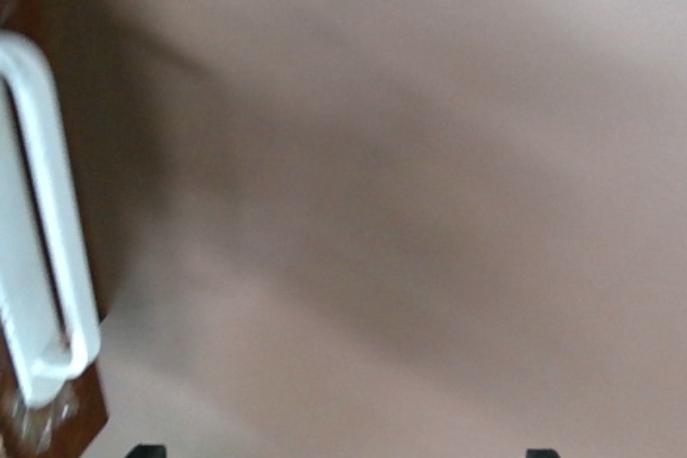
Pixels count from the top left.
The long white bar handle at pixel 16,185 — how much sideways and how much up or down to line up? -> Translate 18.1 cm left and 5.0 cm up.
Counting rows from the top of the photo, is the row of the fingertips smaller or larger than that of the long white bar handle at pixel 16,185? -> The row number is larger for the fingertips.
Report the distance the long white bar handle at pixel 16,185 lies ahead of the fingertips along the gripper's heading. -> About 16.5 cm along the axis.
